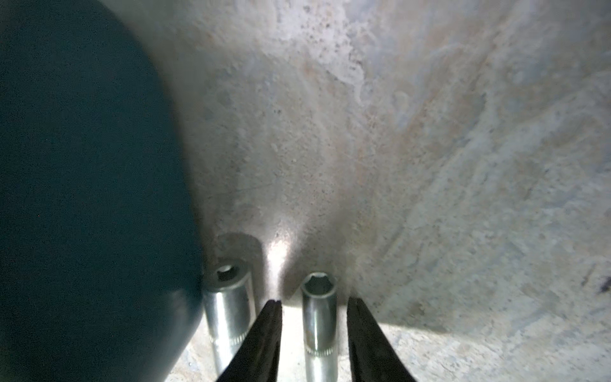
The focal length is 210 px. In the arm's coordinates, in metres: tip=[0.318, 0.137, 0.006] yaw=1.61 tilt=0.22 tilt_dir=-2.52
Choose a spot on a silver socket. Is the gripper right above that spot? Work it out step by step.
Silver socket: at (319, 303)
Going straight down, the gripper lands at: (311, 311)
Offset right in the picture ~ 0.005 m
Offset up in the picture ~ 0.015 m
Picture right, in the arm's axes = (cos(yaw), sin(yaw)) = (cos(1.61), sin(1.61)) = (-0.039, 0.999)
Picture up, in the arm's axes = (-sin(yaw), cos(yaw)) = (-0.999, -0.039)
Move = offset right * picture right + offset up * picture up = 0.005 * (-0.039, 0.999) + 0.015 * (-0.999, -0.039) = (-0.015, 0.004) m
Goal = tip + move = (0.318, 0.137) + (-0.015, 0.004) = (0.303, 0.141) m
Distance to move = sqrt((-0.015)**2 + 0.004**2) = 0.016 m
Lined up (within 0.02 m)? 0.016 < 0.02, so yes
